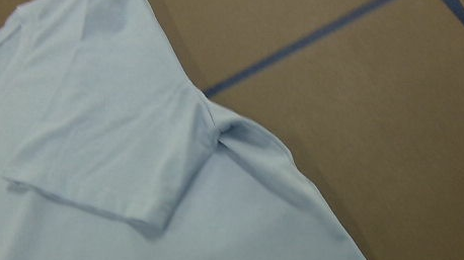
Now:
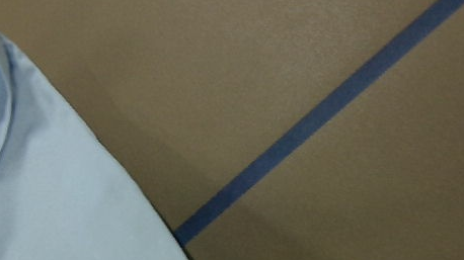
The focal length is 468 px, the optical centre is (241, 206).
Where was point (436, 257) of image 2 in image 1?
[366, 105]
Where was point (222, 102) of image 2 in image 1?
[269, 16]
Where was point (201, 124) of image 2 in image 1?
[253, 25]
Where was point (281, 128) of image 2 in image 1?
[300, 33]
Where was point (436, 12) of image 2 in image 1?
out of view
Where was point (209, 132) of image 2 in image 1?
[257, 30]
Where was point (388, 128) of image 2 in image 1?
[360, 41]
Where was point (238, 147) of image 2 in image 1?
[272, 40]
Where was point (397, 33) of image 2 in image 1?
out of view
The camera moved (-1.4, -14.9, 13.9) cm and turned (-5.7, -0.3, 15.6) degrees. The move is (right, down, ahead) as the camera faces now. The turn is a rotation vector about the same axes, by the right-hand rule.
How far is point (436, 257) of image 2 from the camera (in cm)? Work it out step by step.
Same point in image 1: (366, 105)
Lens distortion: small
With the camera's turn undone = (366, 105) rotated by (5.7, 0.3, -15.6) degrees = (333, 24)
Parallax in y = 24 - 257 = -233 px
Pixels from centre = 24 - 206 = -182 px
Depth = (focal length · move down - pixels from centre · move ahead) / parallax = (468 · (-14.9) - (-182) · 13.9) / (-233) = (-6973.2 - (-2529.8)) / (-233) = -4443.4 / (-233) = 19.1 cm
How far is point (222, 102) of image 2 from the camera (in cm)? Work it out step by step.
Same point in image 1: (269, 16)
Lens distortion: small
With the camera's turn undone = (269, 16) rotated by (5.7, 0.3, -15.6) degrees = (212, -41)
Parallax in y = -41 - 102 = -143 px
Pixels from centre = -41 - 206 = -247 px
Depth = (focal length · move down - pixels from centre · move ahead) / parallax = (468 · (-14.9) - (-247) · 13.9) / (-143) = (-6973.2 - (-3433.3)) / (-143) = -3539.9 / (-143) = 24.8 cm
